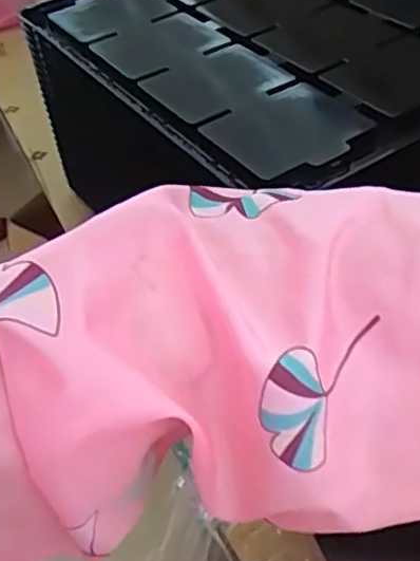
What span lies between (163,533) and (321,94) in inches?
13.30

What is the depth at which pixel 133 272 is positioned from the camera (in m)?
0.200

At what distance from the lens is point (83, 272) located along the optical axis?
0.611 feet

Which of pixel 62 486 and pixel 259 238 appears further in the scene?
pixel 259 238

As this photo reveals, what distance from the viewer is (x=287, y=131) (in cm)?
44.9

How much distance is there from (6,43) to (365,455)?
3.183 ft

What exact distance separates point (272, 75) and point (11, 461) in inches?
14.47

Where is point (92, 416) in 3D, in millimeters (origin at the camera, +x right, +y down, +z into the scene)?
(-32, 37, 174)

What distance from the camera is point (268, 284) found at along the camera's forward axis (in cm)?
21.6

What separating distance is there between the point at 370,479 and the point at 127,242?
0.113m

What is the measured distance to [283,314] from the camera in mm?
213

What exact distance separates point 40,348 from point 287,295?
0.272 ft

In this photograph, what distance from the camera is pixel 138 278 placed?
0.201m

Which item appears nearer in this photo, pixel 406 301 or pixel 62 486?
pixel 62 486

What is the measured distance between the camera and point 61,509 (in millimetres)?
194

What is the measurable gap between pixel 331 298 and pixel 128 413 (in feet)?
0.253

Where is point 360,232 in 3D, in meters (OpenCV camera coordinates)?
(0.050, -0.016, 0.214)

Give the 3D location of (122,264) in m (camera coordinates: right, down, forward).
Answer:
(-0.026, -0.005, 0.198)

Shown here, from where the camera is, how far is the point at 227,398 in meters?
0.216

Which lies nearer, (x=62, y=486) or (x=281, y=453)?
(x=62, y=486)

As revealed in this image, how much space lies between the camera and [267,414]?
204 millimetres
